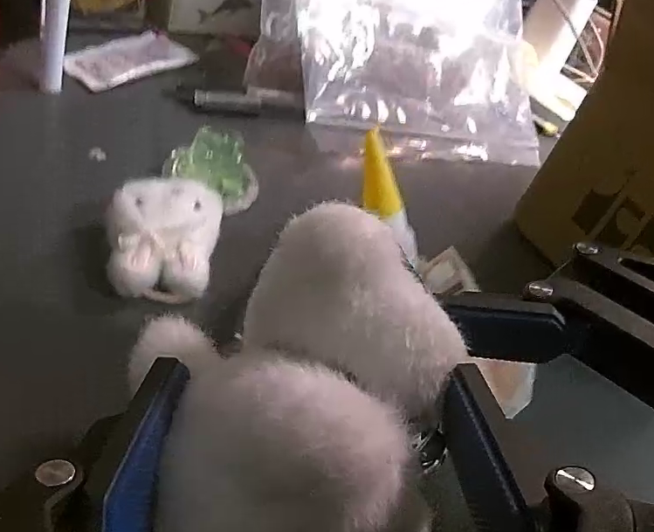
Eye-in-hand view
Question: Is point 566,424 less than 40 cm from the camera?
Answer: Yes.

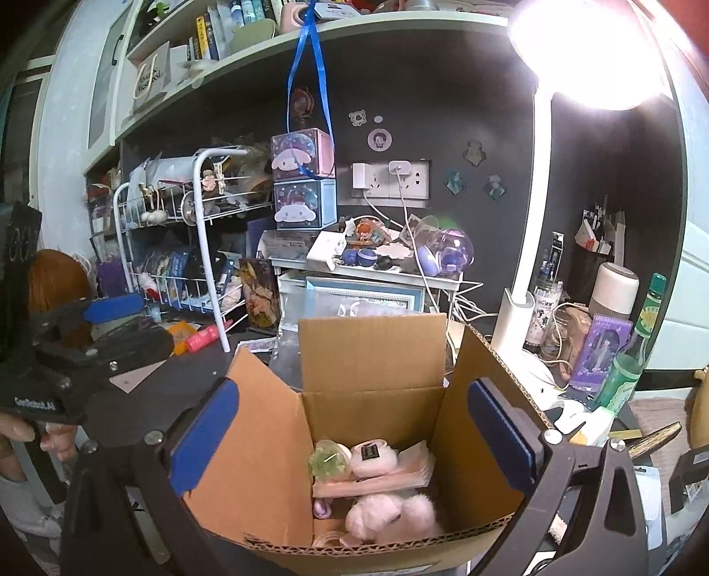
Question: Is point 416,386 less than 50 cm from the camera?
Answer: Yes.

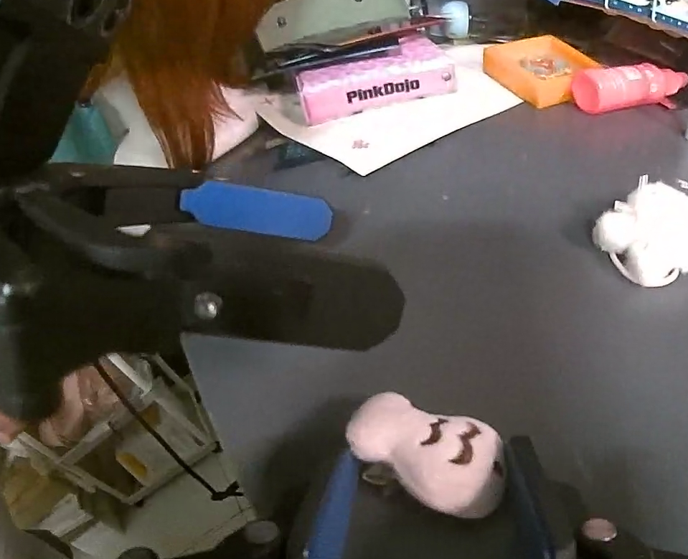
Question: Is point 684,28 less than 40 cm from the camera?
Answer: Yes.

